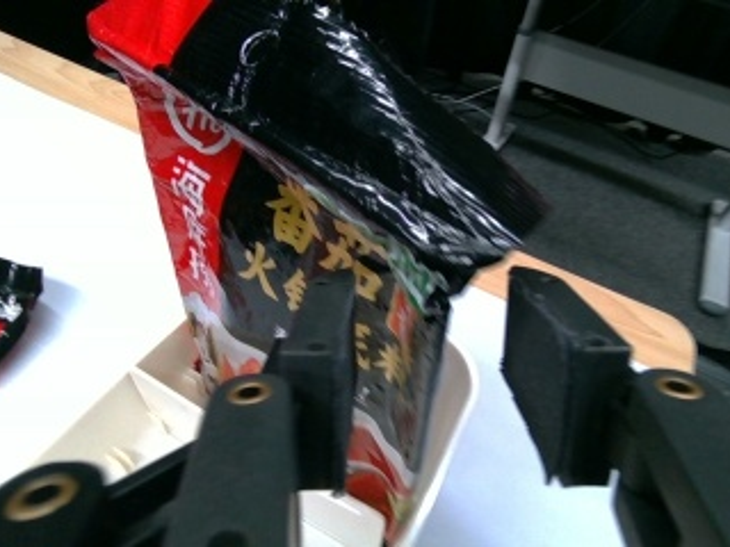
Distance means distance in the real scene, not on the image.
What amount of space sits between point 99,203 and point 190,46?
0.941ft

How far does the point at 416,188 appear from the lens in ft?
0.287

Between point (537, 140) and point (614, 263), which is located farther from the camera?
point (537, 140)

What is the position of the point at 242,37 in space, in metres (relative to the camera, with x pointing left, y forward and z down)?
(0.029, 0.118, -0.056)

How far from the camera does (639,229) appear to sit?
4.825 ft

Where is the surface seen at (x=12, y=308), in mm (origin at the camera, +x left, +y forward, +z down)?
(196, 285, 20)

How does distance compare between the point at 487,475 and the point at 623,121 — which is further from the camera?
the point at 623,121

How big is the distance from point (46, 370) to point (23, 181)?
178mm

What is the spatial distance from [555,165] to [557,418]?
1.745 meters

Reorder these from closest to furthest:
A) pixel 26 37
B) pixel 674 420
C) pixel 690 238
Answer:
pixel 674 420 < pixel 26 37 < pixel 690 238

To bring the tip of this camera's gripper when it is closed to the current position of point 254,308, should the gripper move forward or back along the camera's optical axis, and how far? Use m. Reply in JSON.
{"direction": "forward", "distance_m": 0.062}

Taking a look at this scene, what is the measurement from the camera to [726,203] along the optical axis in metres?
1.542

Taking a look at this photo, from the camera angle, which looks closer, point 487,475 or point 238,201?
point 238,201

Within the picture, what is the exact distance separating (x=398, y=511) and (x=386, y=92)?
13.7 cm

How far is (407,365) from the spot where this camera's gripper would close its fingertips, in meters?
0.020

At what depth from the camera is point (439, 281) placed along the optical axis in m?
0.087

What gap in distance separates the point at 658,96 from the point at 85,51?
1.624 m

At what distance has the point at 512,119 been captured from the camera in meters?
1.841

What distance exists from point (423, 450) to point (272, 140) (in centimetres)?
8.8

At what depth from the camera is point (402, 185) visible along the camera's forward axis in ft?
0.291

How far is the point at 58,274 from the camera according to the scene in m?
0.324

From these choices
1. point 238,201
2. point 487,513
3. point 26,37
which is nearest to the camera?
point 238,201

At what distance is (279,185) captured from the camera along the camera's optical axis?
0.494ft

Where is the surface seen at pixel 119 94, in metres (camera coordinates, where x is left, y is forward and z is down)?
(0.239, 0.494, -0.175)

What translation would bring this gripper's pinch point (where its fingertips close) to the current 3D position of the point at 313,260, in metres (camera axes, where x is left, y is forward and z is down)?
(0.030, 0.037, -0.010)

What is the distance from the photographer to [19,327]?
10.87 inches

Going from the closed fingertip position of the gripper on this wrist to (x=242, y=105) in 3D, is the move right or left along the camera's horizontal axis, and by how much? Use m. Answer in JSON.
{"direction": "left", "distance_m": 0.042}
